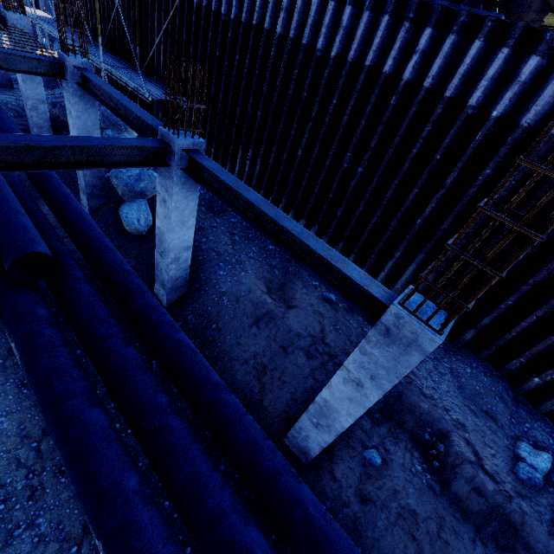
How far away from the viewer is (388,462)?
5270 millimetres

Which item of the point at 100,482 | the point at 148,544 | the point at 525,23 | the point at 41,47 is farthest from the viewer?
the point at 41,47

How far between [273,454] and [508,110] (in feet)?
24.1

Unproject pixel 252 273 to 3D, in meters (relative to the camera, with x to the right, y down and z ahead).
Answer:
(-0.72, -0.09, 8.09)

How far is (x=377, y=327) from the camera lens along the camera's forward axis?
3275 millimetres

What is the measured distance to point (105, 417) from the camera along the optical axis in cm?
399

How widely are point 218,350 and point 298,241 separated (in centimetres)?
404

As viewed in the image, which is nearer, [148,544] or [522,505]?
[148,544]

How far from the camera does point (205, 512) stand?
348 cm

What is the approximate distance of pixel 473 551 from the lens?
452 cm

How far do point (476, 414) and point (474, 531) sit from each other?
206 centimetres

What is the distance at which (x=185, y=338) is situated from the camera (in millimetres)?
5266

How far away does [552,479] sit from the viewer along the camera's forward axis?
5.32 meters

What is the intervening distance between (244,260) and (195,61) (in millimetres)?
7924

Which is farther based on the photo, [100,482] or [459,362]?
[459,362]

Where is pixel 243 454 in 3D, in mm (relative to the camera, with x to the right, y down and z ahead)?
(-494, 2626, 4109)

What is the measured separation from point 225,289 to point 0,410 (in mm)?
4924

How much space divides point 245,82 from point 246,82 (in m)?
0.03

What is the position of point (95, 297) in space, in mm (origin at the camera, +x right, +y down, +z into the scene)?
(-3504, 393, 5352)

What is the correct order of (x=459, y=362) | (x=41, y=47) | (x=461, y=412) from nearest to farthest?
(x=461, y=412) → (x=459, y=362) → (x=41, y=47)

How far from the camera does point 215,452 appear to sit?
5484mm

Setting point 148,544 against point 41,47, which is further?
point 41,47

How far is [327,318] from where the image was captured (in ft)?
23.7
